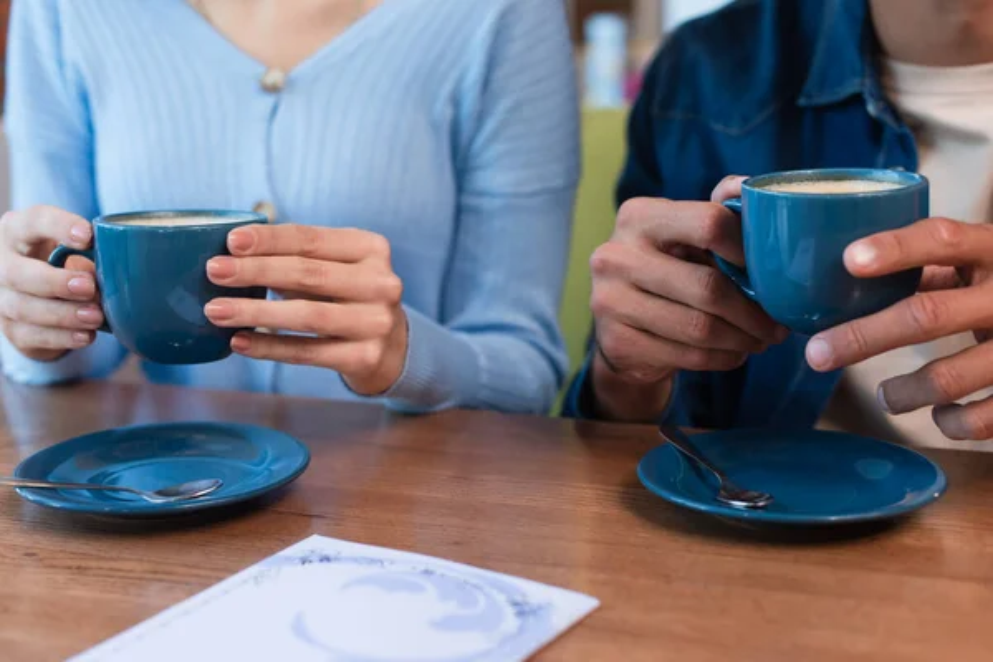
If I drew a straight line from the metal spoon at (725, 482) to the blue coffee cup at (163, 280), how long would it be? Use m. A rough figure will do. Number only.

0.30

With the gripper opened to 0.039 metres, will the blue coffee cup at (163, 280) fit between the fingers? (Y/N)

N

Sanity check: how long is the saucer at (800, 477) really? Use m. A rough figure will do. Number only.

0.16

